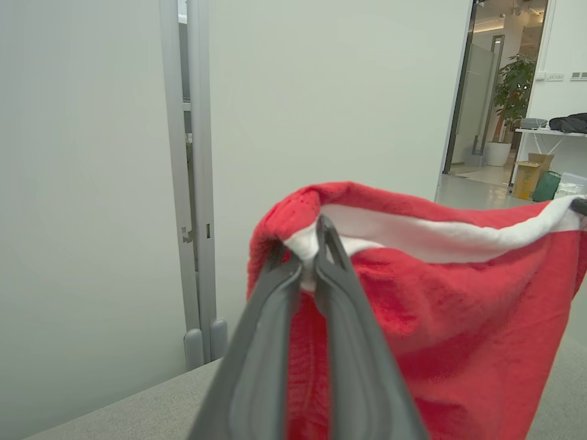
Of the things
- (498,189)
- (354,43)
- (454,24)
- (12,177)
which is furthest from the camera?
(498,189)

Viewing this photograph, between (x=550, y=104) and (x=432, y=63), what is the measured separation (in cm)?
322.4

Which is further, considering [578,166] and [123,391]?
[578,166]

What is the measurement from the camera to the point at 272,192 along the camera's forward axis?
74.6cm

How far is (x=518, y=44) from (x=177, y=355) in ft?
17.87

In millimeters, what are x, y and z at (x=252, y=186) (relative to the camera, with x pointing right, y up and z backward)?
(-95, 81, -710)

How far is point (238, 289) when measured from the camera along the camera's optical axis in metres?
0.78

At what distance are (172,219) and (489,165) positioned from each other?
17.017ft

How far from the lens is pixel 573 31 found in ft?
9.09

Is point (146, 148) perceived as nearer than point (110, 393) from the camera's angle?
Yes

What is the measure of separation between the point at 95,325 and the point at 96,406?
0.20 meters

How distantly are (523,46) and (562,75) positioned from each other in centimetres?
137.9

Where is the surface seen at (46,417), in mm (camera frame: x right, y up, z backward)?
(-495, -396, -585)

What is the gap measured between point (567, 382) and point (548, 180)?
10.327 ft

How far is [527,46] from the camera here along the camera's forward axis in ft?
12.61

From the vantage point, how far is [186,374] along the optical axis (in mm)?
488

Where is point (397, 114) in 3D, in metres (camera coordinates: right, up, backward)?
(0.329, 0.334, -0.926)

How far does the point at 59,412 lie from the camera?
0.60 m

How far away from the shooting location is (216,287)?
2.420 feet

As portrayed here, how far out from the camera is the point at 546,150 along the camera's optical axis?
3012 millimetres

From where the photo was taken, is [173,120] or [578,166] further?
[578,166]

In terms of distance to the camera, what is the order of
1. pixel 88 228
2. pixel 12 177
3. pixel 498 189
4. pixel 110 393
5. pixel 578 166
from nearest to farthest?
pixel 12 177
pixel 88 228
pixel 110 393
pixel 578 166
pixel 498 189

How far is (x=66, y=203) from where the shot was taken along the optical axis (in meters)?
0.51
